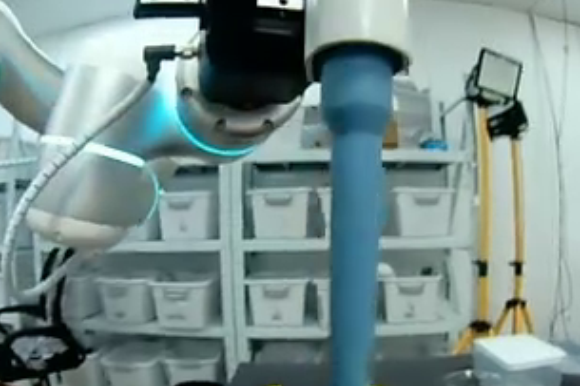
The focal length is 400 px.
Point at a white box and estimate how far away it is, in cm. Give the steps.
Pixel: (276, 297)
Edges: (250, 299), (303, 302)
Size in the image = √((303 - 250)² + (302 - 299)²) = 53 px
Physical size ≈ 25.0 cm
Distance = focal length × physical size / size in the image = 400 × 25.0 / 53 = 188.7 cm
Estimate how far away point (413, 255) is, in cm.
224.5
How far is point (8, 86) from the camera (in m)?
0.371
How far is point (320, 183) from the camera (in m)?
2.265
